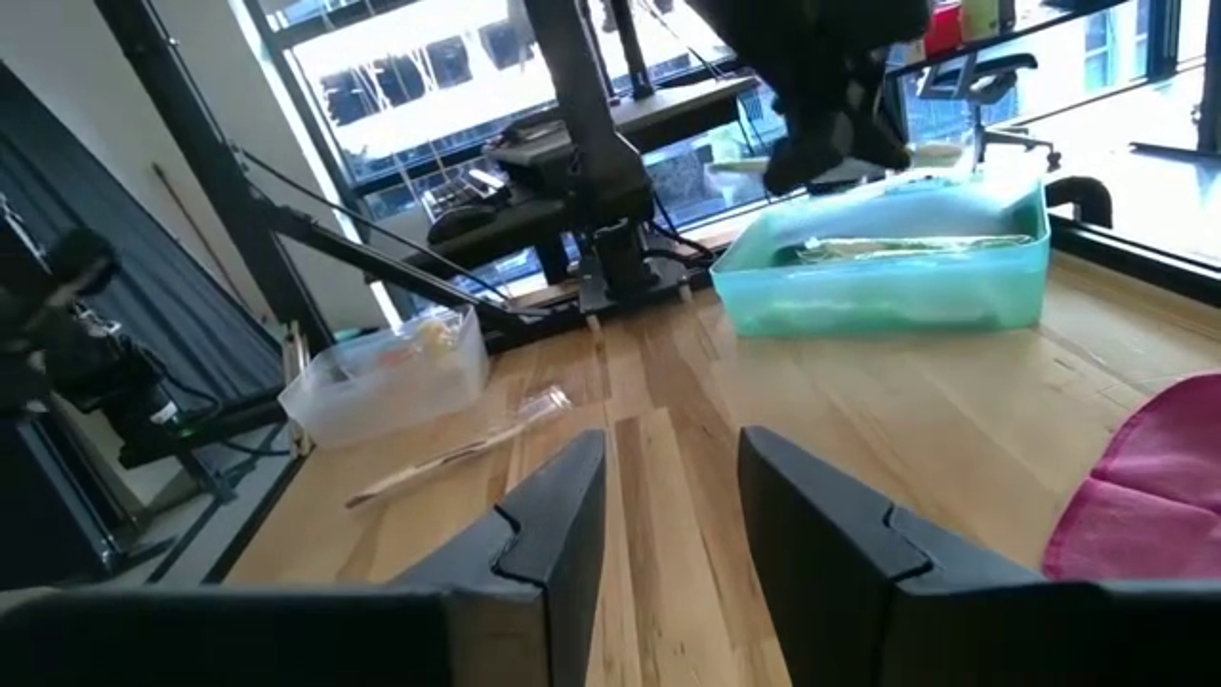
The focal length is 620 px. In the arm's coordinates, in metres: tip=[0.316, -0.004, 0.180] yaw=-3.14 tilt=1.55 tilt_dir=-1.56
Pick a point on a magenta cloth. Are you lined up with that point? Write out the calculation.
Magenta cloth: at (1138, 531)
Spot straight below the gripper: below the picture
Offset right in the picture: about 0.172 m
Offset up in the picture: about 0.131 m
Picture right, in the arm's axes = (cos(yaw), sin(yaw)) = (cos(-3.14), sin(-3.14)) = (-1.000, -0.002)
Picture up, in the arm's axes = (-sin(yaw), cos(yaw)) = (0.002, -1.000)
Move = offset right * picture right + offset up * picture up = 0.172 * (-1.000, -0.002) + 0.131 * (0.002, -1.000) = (-0.172, -0.131) m
Target = tip + move = (0.316, -0.004) + (-0.172, -0.131) = (0.144, -0.135) m
Length of the move = sqrt((-0.172)^2 + (-0.131)^2) = 0.216 m
Lined up (within 0.02 m)? 0.216 >= 0.02, so no
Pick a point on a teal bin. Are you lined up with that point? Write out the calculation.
Teal bin: at (956, 292)
Spot straight below the gripper: below the picture
Offset right in the picture: about 0.198 m
Offset up in the picture: about 0.339 m
Picture right, in the arm's axes = (cos(yaw), sin(yaw)) = (cos(-3.14), sin(-3.14)) = (-1.000, -0.002)
Picture up, in the arm's axes = (-sin(yaw), cos(yaw)) = (0.002, -1.000)
Move = offset right * picture right + offset up * picture up = 0.198 * (-1.000, -0.002) + 0.339 * (0.002, -1.000) = (-0.197, -0.339) m
Target = tip + move = (0.316, -0.004) + (-0.197, -0.339) = (0.119, -0.343) m
Length of the move = sqrt((-0.197)^2 + (-0.339)^2) = 0.392 m
Lined up (within 0.02 m)? 0.392 >= 0.02, so no
